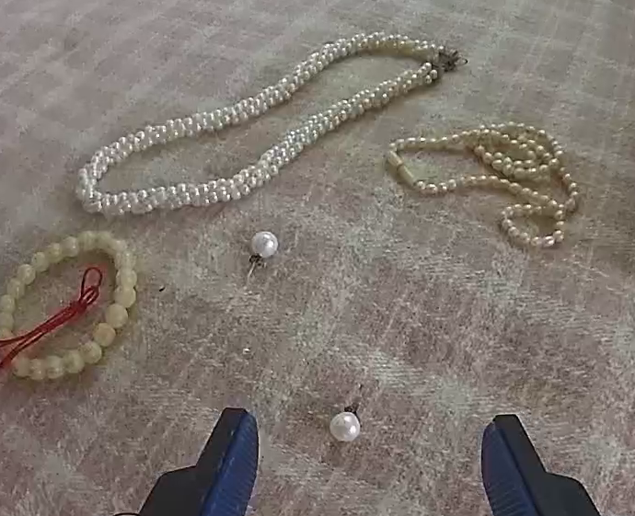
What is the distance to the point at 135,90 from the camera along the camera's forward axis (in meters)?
0.257

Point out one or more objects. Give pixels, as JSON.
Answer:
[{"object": "round-bead bracelet", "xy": [64, 306]}, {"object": "twisted multi-strand pearl necklace", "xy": [258, 150]}]

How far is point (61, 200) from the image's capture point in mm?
219

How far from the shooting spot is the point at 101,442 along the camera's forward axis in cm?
15.7

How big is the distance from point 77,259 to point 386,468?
0.440 feet

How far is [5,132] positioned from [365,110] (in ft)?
0.589

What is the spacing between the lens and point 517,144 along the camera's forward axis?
0.687ft

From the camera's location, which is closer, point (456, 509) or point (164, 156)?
point (456, 509)

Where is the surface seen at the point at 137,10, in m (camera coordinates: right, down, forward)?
(-0.110, -0.148, 0.307)

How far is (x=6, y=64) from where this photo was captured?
29.1 cm

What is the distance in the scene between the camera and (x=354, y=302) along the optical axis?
0.178 metres

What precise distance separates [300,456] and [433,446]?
0.037m

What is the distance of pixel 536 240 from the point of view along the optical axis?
0.603 feet

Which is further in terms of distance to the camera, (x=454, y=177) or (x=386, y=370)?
(x=454, y=177)

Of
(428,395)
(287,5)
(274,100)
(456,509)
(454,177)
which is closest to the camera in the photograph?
(456,509)

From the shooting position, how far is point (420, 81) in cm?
23.9

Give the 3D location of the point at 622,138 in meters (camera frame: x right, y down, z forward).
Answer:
(0.129, -0.052, 0.213)

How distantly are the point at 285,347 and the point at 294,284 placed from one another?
0.023 metres
